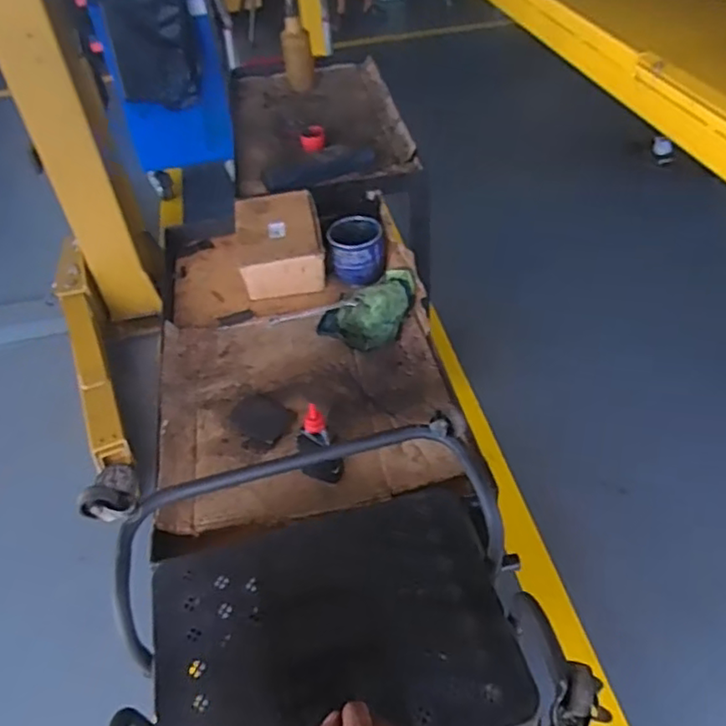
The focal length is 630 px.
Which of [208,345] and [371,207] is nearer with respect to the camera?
[208,345]

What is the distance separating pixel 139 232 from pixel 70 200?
26.4 centimetres

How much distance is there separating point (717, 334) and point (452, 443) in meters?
2.19

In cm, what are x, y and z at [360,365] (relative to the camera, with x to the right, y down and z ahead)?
(-0.5, 0.4, 106.2)

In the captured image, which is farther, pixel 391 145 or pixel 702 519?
pixel 702 519

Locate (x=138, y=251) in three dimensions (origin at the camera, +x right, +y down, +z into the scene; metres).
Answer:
(-0.871, -0.433, 2.452)

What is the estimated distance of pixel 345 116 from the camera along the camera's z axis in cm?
195.4

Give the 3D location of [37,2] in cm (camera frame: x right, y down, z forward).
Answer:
(-96.7, -107.1, 187.6)

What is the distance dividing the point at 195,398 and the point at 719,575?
2.18 metres

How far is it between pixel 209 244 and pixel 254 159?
1.257 ft

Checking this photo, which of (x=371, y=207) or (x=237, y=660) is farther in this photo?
(x=371, y=207)

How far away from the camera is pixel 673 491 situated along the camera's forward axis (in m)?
2.51

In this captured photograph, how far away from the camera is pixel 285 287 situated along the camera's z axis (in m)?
1.20

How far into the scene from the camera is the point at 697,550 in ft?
7.94

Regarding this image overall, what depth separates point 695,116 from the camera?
157.7 centimetres

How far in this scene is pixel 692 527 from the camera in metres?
2.44

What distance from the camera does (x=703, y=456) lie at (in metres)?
2.46

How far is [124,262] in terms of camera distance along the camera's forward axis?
2475mm

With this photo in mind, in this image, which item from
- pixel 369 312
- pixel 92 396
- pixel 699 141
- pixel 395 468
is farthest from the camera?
pixel 92 396

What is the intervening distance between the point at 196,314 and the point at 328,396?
1.220 feet

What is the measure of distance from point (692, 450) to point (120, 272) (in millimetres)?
2359

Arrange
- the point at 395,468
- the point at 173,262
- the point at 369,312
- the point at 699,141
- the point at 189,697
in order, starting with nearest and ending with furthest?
1. the point at 189,697
2. the point at 395,468
3. the point at 369,312
4. the point at 173,262
5. the point at 699,141

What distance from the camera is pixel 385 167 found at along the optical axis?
5.056ft
